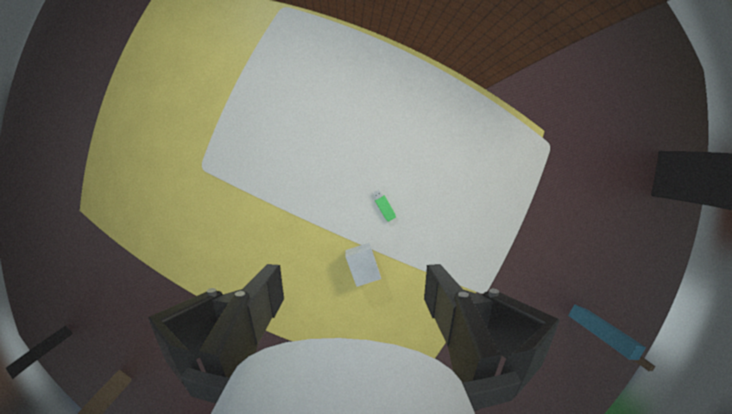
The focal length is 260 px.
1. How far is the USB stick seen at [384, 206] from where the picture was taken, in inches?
It's 16.2 in away.
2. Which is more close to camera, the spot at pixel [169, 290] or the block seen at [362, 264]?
The nearer one is the block seen at [362, 264].
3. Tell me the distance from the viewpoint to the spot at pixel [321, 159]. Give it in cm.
Maybe 40.4 cm.
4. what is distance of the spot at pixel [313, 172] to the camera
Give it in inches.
The spot at pixel [313, 172] sits about 16.0 in away.
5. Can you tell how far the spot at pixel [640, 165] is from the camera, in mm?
About 1262 mm.
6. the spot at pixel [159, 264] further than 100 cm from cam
No
